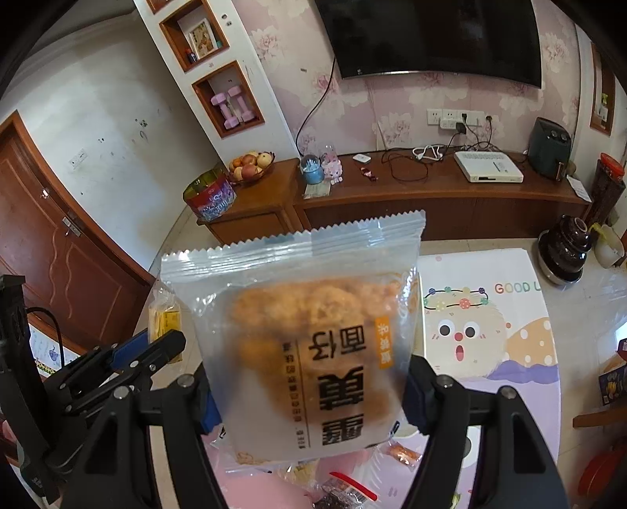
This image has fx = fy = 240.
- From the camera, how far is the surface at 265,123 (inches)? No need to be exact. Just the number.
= 41
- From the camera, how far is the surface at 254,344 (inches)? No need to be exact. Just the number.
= 3
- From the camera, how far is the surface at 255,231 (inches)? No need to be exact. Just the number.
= 44
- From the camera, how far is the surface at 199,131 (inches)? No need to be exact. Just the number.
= 85
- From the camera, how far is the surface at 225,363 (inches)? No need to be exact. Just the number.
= 3
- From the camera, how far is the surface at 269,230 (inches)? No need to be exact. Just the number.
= 43
